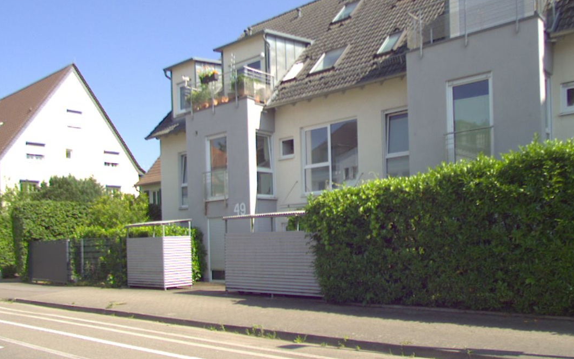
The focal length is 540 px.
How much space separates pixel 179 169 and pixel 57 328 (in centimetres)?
1349

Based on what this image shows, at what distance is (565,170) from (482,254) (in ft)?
6.11

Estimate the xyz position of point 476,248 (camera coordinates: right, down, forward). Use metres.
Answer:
(3.33, 1.17, 9.44)

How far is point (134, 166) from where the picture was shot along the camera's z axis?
155 feet

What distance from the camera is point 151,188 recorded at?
38.8 m

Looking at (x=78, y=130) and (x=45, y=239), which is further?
(x=78, y=130)

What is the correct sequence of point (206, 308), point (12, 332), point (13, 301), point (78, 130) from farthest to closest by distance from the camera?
point (78, 130) > point (13, 301) > point (206, 308) > point (12, 332)

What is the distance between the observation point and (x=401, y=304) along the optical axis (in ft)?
35.6

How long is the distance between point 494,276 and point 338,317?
10.1ft

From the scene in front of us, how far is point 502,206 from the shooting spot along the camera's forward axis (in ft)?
29.5

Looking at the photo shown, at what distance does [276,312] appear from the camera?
11506mm

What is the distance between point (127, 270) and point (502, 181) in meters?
12.3

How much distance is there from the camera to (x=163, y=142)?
24.7m

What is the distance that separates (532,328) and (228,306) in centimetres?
692

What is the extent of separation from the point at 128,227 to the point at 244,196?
4779 mm

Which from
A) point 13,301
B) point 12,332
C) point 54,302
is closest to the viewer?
point 12,332

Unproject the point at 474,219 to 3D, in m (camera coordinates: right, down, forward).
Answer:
(3.22, 0.68, 9.28)

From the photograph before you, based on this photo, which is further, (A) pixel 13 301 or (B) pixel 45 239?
(B) pixel 45 239

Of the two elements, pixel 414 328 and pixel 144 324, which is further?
pixel 144 324

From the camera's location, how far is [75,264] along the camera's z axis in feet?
65.0

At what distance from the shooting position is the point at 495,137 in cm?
1314

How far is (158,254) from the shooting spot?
53.3 feet

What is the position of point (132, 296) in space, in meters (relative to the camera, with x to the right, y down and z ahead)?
(-4.65, 3.41, 16.15)
